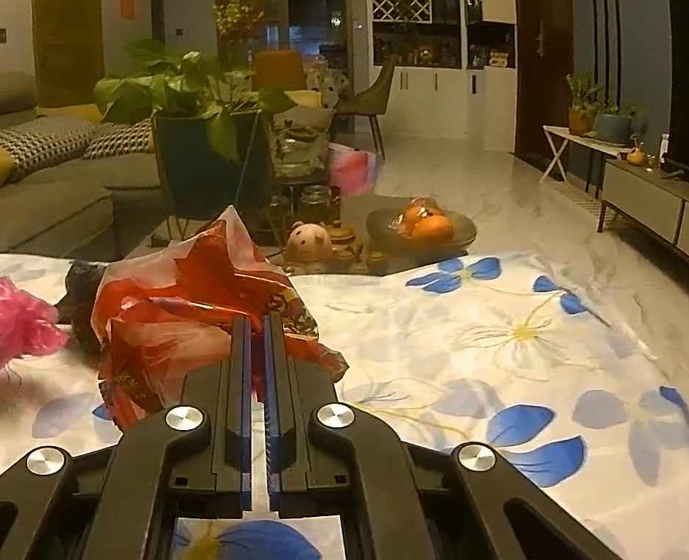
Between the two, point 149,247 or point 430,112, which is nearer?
point 149,247

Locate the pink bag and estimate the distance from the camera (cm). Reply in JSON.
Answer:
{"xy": [7, 323], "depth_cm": 21.0}

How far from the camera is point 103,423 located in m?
0.243

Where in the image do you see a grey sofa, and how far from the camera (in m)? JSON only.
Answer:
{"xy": [28, 209], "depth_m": 1.134}

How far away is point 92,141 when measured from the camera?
1912mm

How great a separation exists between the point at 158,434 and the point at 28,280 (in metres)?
0.420

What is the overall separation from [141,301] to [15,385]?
0.683 feet

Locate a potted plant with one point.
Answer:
(201, 137)

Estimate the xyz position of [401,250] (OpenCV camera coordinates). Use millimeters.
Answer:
(105, -52, 834)

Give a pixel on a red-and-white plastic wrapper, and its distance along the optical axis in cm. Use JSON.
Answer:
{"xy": [186, 312], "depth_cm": 13.5}

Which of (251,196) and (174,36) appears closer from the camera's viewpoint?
(251,196)

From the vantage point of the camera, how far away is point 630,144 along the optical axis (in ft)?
7.074

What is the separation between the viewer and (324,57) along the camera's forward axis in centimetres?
459.5

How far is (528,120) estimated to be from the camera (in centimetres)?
385.9

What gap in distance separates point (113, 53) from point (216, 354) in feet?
13.108

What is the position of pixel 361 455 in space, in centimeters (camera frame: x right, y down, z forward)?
(0.4, 3.1, 7.7)

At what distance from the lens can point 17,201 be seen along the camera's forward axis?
118.9 centimetres

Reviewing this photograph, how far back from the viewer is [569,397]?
25.6cm

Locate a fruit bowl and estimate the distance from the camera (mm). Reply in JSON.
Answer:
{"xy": [423, 225], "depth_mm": 847}

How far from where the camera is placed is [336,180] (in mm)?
2190

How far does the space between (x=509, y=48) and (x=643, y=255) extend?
3.043 metres

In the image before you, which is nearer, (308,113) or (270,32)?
(308,113)
